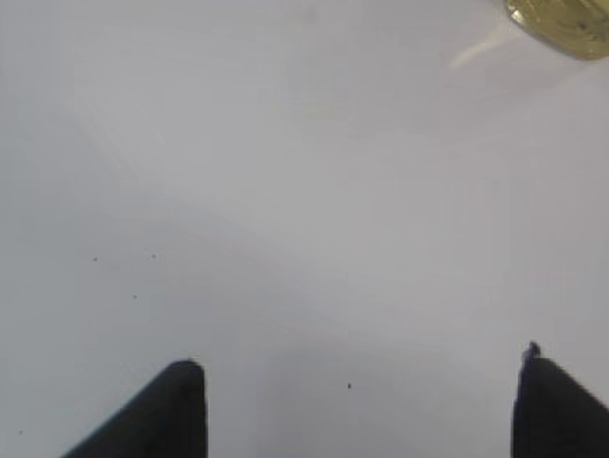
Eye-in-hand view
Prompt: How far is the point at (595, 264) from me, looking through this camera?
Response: 0.300 m

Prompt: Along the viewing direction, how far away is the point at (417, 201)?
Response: 0.294 m

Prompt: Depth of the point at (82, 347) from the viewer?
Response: 0.283 m

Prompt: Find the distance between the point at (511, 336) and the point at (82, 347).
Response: 0.176 m

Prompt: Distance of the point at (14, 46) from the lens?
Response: 0.282 m

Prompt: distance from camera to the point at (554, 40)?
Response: 0.295 m

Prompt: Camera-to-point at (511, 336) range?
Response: 0.297 m

